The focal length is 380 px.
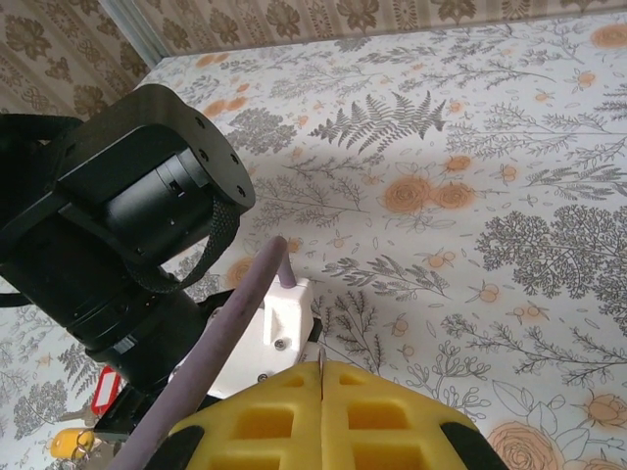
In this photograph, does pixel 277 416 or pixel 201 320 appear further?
pixel 201 320

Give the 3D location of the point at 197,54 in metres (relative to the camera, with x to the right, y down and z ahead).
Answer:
(-0.247, -0.375, 0.790)

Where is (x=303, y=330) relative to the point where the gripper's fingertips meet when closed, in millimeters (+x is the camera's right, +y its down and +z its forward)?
(-8, 12, 95)

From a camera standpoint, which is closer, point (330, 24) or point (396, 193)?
point (396, 193)

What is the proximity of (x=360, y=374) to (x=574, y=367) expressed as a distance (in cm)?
22.1

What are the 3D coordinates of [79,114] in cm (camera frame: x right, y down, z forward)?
(-46.8, -23.9, 74.9)

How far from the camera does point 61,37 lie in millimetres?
700

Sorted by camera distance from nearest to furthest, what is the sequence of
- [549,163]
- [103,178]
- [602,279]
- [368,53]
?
1. [103,178]
2. [602,279]
3. [549,163]
4. [368,53]

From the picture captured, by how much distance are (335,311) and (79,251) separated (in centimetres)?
19.6

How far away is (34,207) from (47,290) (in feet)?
0.146

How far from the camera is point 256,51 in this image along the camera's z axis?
651 millimetres

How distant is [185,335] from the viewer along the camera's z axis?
0.697 feet

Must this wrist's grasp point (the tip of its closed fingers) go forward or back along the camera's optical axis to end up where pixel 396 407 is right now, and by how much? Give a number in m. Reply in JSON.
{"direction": "back", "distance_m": 0.023}

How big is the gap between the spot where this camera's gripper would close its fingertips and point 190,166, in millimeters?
105

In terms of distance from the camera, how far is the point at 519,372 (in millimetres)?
244

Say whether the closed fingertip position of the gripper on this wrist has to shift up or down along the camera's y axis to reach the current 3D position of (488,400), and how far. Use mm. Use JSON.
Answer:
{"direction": "down", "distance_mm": 70}

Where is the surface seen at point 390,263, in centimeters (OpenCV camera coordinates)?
(6.2, 2.5, 32.3)

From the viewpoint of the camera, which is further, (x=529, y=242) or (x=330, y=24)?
(x=330, y=24)

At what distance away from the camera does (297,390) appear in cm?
7.5

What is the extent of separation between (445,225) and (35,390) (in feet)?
1.427

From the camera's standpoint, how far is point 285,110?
0.514m

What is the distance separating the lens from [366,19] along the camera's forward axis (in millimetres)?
570

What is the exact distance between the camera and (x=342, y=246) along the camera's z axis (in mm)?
351

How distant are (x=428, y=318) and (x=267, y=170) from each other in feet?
0.850

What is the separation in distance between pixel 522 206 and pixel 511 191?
0.017 m

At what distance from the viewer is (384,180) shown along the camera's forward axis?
37.9 centimetres

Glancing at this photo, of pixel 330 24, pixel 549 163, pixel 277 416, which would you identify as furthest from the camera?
pixel 330 24
